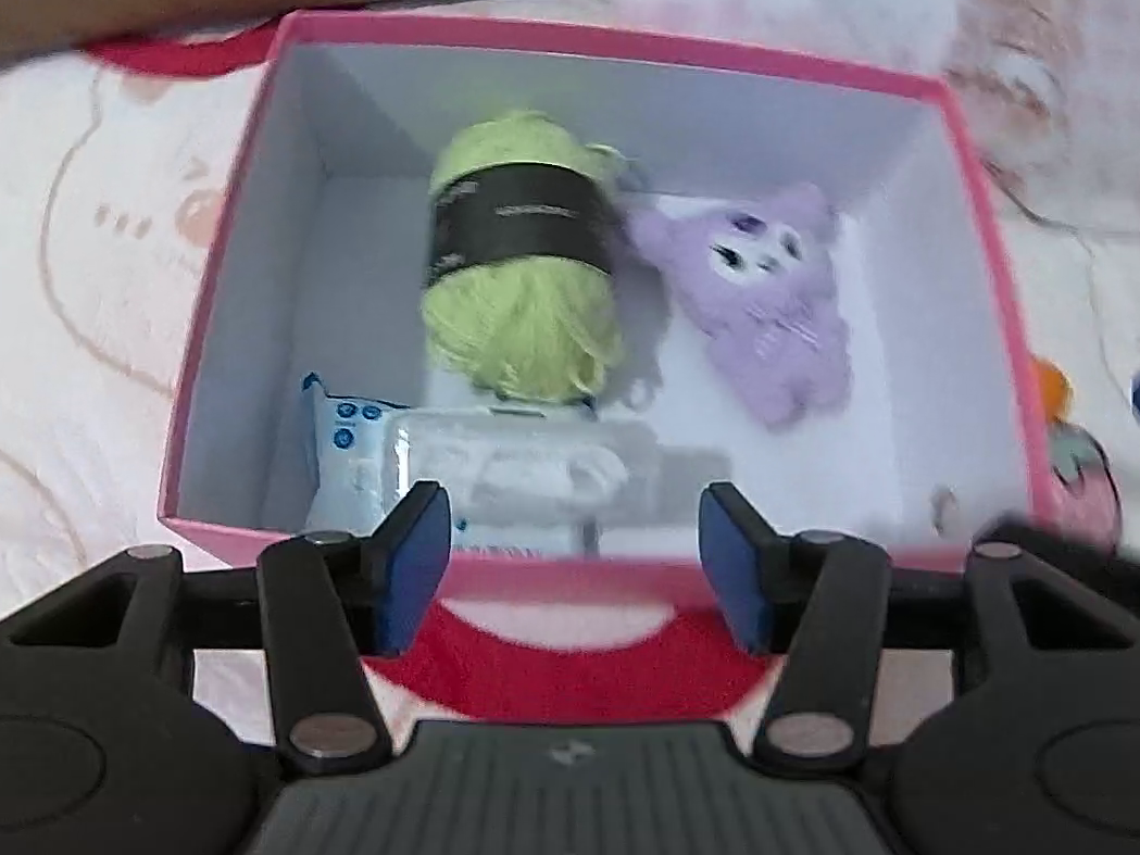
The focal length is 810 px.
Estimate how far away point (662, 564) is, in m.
0.22
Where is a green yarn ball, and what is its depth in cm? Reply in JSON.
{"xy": [529, 329], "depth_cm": 30.2}
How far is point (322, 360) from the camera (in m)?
0.35
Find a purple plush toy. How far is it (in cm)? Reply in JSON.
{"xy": [747, 271], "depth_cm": 34.6}
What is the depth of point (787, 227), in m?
0.36
